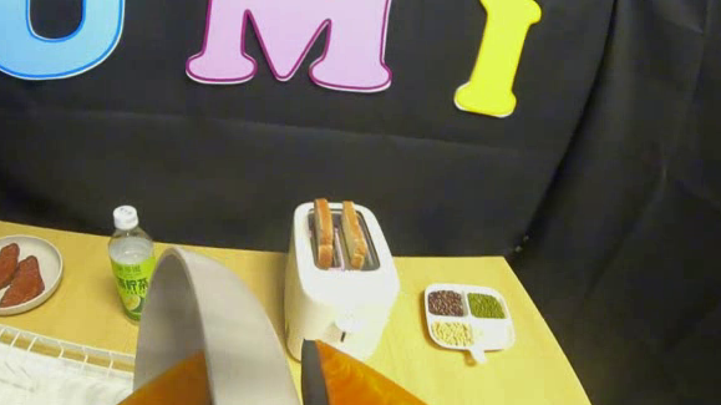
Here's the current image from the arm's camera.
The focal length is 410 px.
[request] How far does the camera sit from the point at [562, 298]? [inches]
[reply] Roughly 39.3 in from the viewpoint.
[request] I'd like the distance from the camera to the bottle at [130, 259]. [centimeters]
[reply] Approximately 42.9 cm.
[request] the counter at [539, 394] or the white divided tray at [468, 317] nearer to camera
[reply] Closer: the counter
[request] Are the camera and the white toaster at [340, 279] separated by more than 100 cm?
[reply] No
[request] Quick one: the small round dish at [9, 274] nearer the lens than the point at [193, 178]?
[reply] Yes
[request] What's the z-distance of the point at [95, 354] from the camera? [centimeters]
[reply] Roughly 39.2 cm from the viewpoint.
